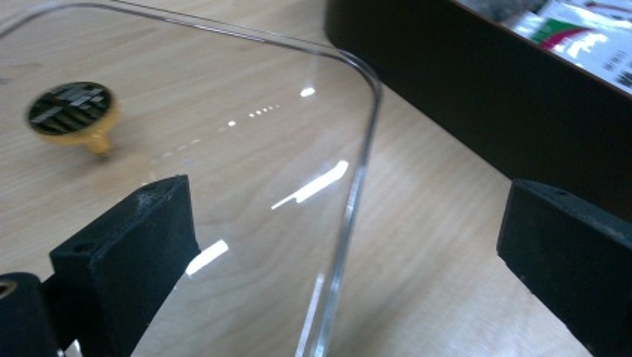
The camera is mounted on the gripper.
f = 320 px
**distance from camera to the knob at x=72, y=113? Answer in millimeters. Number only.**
132

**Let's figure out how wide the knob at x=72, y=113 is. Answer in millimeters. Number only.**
34

